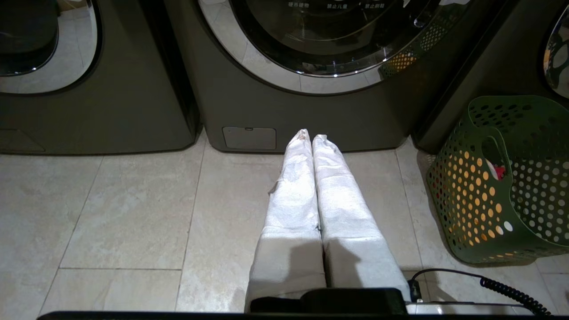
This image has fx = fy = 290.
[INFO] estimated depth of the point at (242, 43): 58.5 cm
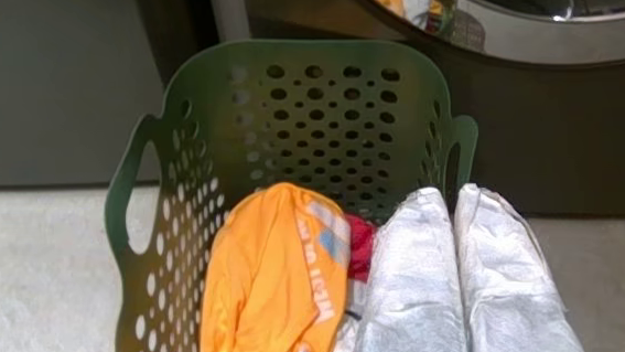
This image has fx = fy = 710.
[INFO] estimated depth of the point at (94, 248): 92.1 cm
